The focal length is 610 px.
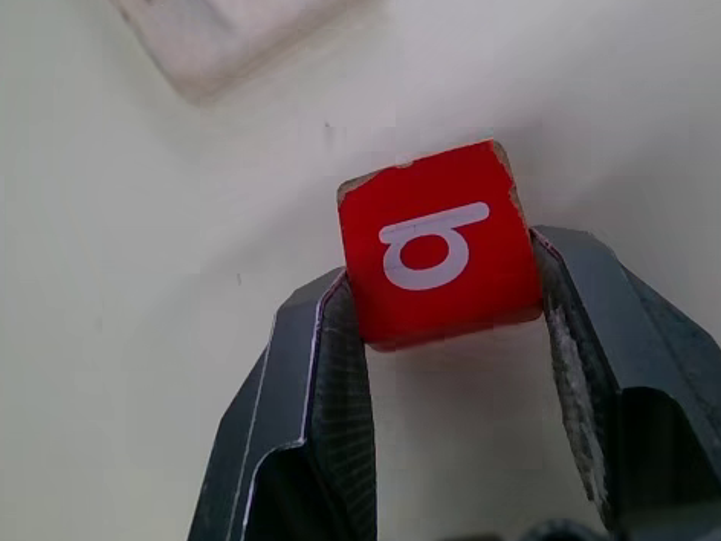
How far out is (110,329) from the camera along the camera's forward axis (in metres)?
0.124

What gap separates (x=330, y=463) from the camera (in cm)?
6.9

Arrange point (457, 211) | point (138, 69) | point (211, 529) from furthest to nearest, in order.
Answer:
point (138, 69) > point (457, 211) > point (211, 529)

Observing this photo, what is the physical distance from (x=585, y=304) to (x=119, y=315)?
9.3 cm

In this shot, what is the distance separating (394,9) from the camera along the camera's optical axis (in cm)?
14.2

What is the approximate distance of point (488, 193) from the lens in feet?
0.335

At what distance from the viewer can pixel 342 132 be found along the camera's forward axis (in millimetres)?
134

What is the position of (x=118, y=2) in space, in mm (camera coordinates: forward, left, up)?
(153, 62, 69)

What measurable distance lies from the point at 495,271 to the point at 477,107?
0.048 meters

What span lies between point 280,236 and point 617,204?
0.221 feet

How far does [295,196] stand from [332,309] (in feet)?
0.151

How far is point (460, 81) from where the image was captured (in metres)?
0.132

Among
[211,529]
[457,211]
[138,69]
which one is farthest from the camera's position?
[138,69]

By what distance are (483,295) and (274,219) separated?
0.167 ft

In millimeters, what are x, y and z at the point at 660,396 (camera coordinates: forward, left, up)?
(61, -31, -13)

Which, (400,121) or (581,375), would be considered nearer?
(581,375)

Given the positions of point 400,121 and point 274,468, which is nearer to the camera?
point 274,468

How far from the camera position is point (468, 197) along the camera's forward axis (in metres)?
0.103

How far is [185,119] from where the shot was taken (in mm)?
140

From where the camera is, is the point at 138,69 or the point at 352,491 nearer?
the point at 352,491

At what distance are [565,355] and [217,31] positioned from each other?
0.380ft

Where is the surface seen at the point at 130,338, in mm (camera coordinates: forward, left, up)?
(123, 46, -13)

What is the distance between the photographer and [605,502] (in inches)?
2.71
